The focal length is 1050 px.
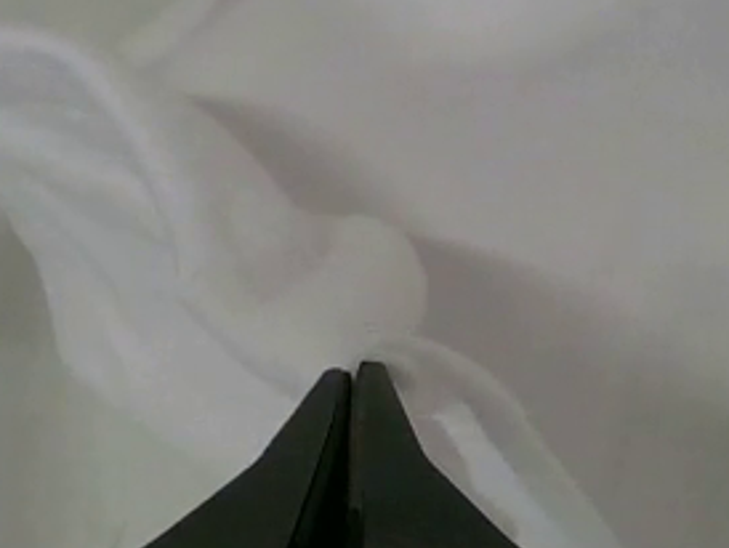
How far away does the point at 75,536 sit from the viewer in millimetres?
521

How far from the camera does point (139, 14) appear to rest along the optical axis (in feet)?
1.528

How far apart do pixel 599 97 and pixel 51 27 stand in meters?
0.324

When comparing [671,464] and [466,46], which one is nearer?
[671,464]

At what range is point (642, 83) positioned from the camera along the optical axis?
287 millimetres

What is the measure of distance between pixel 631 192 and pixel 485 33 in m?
0.074

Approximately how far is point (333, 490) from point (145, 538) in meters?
0.395

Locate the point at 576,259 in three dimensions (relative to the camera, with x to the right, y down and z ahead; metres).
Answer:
(0.062, -0.004, 0.305)

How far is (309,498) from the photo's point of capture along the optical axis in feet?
0.319

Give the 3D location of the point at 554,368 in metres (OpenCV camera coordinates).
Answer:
(0.057, 0.028, 0.311)

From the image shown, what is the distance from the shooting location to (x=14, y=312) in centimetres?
55.9

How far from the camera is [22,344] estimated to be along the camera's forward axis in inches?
21.86

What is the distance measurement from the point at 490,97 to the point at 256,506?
24.7 centimetres

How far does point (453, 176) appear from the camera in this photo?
1.107ft

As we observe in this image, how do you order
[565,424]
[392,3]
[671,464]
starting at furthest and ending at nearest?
[392,3], [565,424], [671,464]

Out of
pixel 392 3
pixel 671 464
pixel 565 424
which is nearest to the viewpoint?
pixel 671 464

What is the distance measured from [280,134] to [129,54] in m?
0.114

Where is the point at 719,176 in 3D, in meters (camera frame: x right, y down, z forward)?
(0.093, -0.026, 0.272)

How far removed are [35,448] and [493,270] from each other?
317mm

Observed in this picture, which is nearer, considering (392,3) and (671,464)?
(671,464)

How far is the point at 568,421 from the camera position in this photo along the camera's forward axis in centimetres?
30.9

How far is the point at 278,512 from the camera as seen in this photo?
3.69 inches
